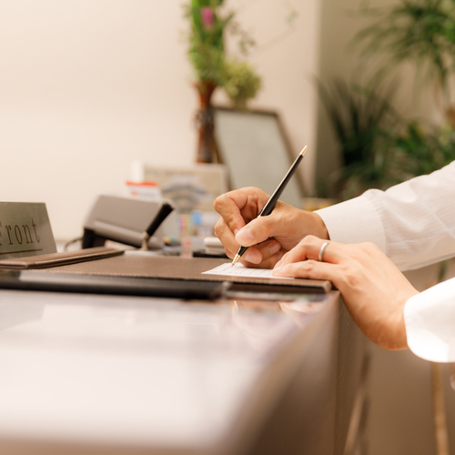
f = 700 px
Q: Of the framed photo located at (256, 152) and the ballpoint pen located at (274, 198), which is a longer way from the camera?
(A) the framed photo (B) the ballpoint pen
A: (A)
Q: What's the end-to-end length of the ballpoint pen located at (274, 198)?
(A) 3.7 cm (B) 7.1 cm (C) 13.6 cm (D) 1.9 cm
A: (C)
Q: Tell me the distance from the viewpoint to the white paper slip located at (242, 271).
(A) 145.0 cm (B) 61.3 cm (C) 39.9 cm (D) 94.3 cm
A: (B)
